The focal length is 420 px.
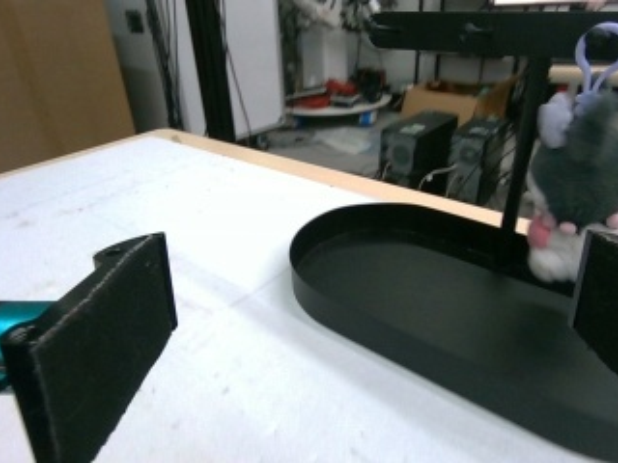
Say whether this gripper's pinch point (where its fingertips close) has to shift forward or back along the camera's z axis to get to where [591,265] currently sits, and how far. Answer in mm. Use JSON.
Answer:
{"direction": "back", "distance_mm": 26}

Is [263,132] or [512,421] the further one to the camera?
[263,132]

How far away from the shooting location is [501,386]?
0.216m

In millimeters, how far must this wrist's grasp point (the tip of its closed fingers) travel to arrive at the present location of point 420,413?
161

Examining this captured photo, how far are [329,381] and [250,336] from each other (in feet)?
0.222

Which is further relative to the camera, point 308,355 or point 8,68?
point 8,68

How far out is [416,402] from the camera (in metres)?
0.239

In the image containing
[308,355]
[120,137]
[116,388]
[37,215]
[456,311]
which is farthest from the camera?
[120,137]

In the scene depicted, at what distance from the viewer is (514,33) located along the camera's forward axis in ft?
0.824

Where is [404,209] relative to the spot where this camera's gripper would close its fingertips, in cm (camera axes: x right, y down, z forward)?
(7.6, -2.7, 27.8)

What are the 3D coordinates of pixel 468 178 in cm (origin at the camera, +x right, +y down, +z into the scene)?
(69.3, -23.1, 179.5)

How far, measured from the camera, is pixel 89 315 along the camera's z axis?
0.215 feet

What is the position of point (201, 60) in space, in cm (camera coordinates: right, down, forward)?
(-36.5, -58.4, 144.4)

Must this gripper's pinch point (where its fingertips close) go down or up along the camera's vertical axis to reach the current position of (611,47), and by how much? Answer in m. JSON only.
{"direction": "up", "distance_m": 0.107}

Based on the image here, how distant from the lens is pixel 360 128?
3034mm

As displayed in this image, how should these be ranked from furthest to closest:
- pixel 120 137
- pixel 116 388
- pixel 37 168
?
pixel 120 137, pixel 37 168, pixel 116 388

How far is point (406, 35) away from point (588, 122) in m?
0.134

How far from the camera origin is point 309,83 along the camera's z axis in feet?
11.045

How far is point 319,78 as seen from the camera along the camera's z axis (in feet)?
10.911

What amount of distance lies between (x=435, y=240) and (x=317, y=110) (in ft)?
9.290

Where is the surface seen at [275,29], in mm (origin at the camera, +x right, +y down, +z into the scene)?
(-202, -1218, 2531)

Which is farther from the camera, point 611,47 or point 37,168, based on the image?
point 37,168

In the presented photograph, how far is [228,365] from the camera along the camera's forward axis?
27.2cm

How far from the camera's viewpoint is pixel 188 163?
611 mm

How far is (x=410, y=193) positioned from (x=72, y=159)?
0.521m

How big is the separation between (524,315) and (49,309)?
1.003ft

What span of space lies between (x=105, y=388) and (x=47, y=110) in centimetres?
210.0
